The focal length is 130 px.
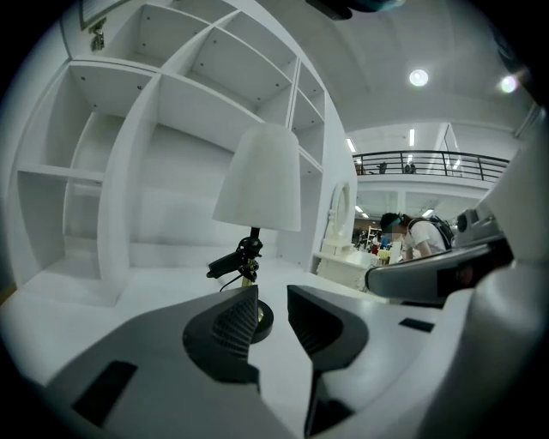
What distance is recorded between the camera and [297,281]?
0.510 metres

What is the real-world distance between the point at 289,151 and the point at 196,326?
0.230m

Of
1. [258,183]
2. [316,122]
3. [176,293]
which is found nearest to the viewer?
[258,183]

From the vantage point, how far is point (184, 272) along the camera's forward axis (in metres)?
0.406

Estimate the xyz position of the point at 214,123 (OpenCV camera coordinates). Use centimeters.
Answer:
(-19.8, -32.0, 34.9)

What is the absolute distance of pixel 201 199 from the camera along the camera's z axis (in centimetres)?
48.3

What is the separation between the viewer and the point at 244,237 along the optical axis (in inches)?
25.23

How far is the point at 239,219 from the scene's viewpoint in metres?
0.167

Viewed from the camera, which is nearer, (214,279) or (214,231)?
(214,279)

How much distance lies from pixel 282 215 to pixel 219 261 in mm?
137

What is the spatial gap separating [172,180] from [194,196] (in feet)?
0.338

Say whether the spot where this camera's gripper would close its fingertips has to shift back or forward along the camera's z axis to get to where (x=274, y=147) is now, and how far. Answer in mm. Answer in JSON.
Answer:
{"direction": "forward", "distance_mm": 72}

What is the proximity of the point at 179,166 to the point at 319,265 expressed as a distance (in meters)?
1.249

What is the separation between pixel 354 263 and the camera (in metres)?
0.924

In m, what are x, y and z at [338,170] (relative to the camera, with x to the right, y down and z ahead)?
(0.778, -0.605, 1.412)

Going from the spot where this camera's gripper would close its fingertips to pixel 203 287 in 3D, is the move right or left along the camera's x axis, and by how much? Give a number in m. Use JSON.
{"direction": "left", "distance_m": 0.227}

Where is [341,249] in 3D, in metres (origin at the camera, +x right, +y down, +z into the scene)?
(0.703, 0.309, 1.234)

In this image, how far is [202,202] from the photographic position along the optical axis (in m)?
0.486

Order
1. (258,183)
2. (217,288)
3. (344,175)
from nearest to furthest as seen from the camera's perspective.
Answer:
(258,183) → (217,288) → (344,175)

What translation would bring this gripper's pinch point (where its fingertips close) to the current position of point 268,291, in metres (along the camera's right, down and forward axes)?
(-0.025, 0.190, 0.301)

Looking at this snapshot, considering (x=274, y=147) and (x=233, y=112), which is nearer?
(x=274, y=147)

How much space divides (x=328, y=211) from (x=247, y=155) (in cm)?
125.1

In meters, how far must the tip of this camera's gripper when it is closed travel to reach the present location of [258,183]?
0.125

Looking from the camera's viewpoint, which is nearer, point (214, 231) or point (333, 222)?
point (214, 231)

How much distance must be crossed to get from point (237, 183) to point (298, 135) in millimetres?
766

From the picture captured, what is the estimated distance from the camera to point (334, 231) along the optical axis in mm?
1299

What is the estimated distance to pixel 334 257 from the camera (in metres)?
1.065
